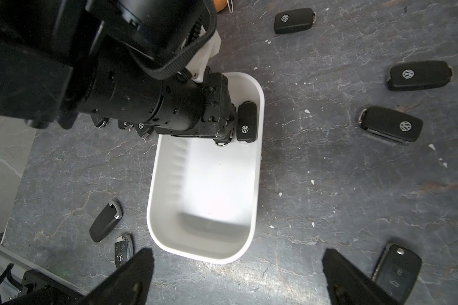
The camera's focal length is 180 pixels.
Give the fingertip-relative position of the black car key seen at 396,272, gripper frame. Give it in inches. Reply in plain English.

Move the gripper 7.2 inches right, 4.6 inches down and 2.6 inches forward.

